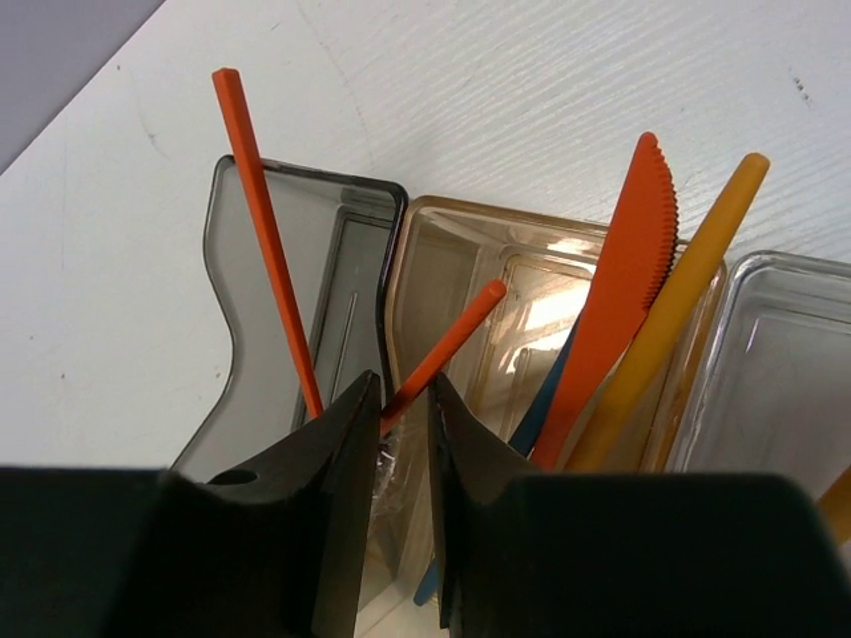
Input: How far away from the fingertips is the orange stick at (226, 79)? (in m)
Output: 0.104 metres
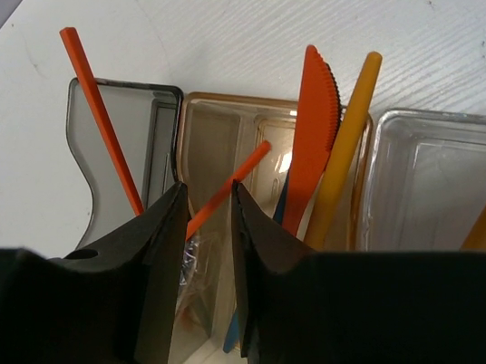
Input: How far away from the fingertips is the amber bin at (225, 128)? (in m)
Output: 0.059 metres
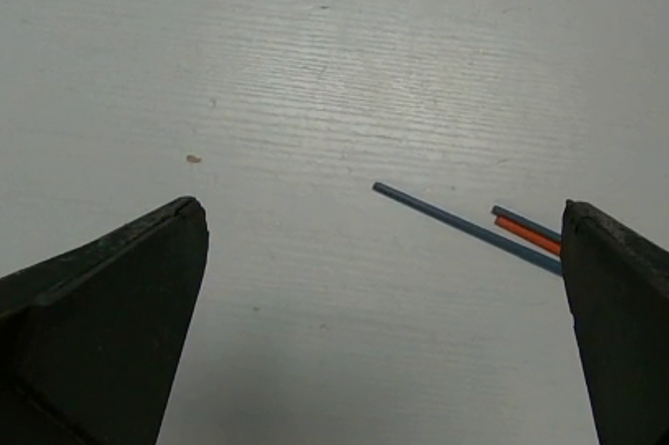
Input: How far away from the fingertips is the dark blue stick at (487, 235)? (in m)
Output: 0.189 metres
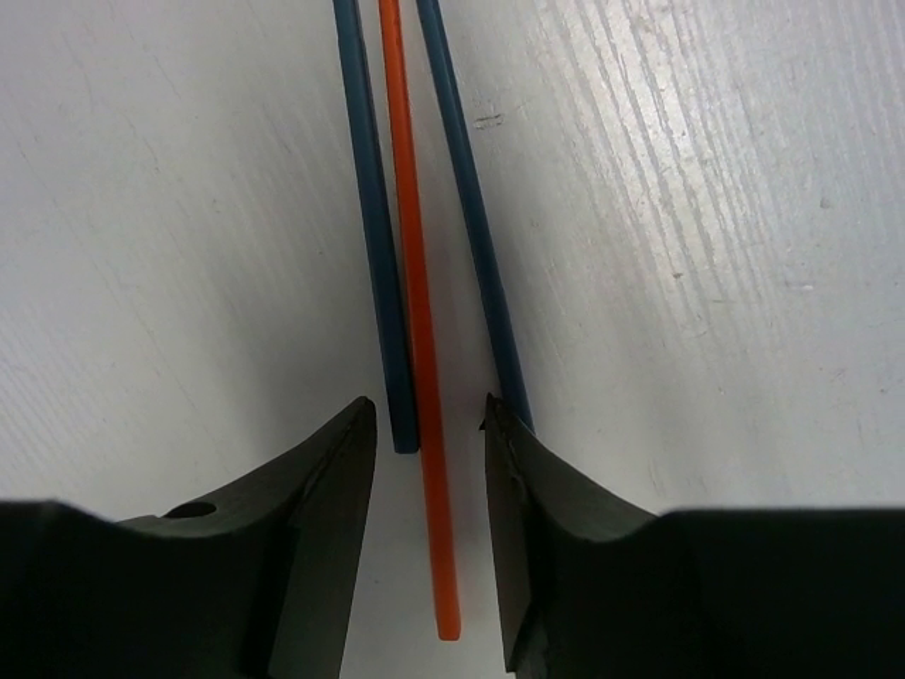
Input: How far away from the fingertips is the thin orange-red stick at (390, 24)? (in m)
Output: 0.092 metres
